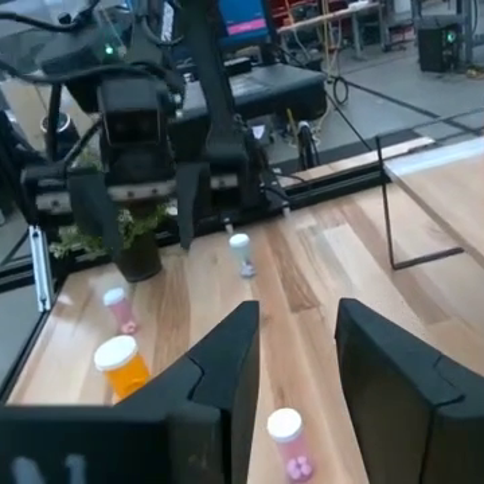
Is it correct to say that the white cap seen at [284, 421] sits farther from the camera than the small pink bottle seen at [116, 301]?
no
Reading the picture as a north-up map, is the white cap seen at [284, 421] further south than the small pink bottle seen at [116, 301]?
yes
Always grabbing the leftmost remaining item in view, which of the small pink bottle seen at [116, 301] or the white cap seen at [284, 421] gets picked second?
the white cap
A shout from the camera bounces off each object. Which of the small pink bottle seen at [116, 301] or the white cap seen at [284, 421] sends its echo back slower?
the small pink bottle
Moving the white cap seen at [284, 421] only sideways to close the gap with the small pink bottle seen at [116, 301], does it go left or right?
left
